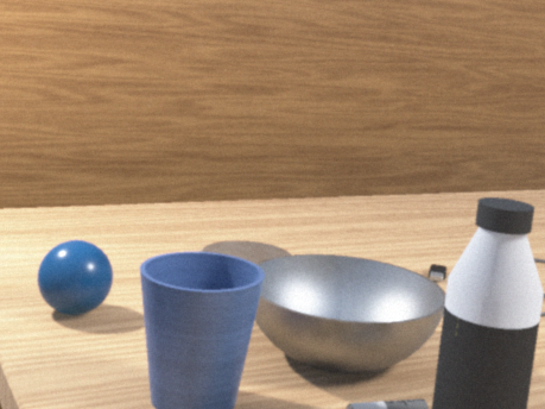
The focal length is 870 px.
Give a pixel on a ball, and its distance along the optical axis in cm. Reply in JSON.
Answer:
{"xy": [75, 277], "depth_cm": 63.9}

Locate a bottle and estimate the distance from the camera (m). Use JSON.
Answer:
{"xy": [487, 348], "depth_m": 0.464}

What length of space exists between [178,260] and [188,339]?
7.0 centimetres

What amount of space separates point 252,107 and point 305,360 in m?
0.671

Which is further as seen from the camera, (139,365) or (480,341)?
(139,365)

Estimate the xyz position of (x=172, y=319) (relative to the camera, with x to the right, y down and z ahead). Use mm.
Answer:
(-57, 66, 503)

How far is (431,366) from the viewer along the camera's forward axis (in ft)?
2.068

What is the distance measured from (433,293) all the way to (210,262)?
178mm

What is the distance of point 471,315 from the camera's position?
465 mm

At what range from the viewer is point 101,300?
0.659 metres

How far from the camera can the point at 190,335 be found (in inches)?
19.84

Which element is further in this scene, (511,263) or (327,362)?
(327,362)

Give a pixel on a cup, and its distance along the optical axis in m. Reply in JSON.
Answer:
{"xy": [197, 329], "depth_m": 0.503}

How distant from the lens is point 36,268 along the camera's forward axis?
0.766 metres

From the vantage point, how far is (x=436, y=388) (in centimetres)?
49.4

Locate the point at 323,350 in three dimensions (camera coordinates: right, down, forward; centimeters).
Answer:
(3.3, 9.4, 56.8)

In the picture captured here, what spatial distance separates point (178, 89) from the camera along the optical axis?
1157 mm

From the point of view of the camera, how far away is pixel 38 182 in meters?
1.104

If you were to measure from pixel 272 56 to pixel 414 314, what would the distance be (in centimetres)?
63.4
